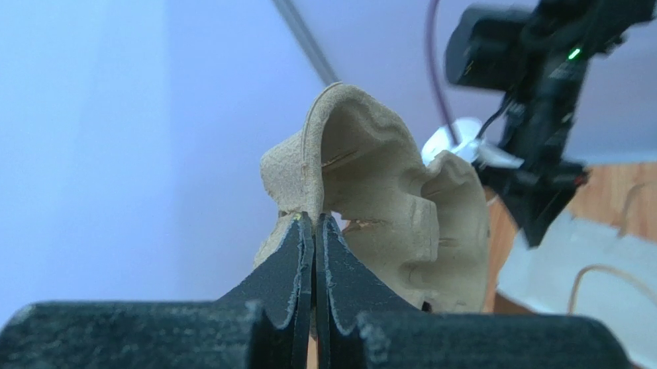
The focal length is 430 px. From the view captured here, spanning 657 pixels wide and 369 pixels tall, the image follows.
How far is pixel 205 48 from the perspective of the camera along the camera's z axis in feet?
2.563

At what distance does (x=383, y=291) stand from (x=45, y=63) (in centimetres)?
65.4

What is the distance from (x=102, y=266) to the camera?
0.644 metres

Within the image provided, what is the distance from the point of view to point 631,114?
83.3cm

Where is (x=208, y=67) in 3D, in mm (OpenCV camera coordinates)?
(-223, -219, 788)

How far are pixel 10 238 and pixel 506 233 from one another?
0.819 meters

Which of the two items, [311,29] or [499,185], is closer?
[499,185]

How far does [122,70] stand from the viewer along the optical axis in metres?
0.657

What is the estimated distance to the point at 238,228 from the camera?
2.822 ft

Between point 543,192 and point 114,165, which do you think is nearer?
point 543,192

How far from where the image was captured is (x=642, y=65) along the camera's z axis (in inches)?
29.89

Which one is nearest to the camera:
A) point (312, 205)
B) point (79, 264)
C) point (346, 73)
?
point (312, 205)

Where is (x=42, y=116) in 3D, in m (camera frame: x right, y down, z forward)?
(-0.390, -0.093, 0.569)

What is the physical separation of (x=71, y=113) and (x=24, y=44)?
10.3 cm

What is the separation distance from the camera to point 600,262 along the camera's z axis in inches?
28.14

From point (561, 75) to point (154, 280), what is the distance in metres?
0.652

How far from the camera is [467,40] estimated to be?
0.358 m

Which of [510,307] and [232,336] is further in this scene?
[510,307]

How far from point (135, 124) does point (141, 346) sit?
2.361 feet

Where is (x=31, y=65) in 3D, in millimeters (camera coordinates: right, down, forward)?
(-398, -159, 555)

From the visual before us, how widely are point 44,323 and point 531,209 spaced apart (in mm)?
447

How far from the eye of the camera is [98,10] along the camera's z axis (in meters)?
0.624

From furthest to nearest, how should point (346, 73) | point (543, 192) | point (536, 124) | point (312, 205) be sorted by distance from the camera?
point (346, 73), point (543, 192), point (536, 124), point (312, 205)
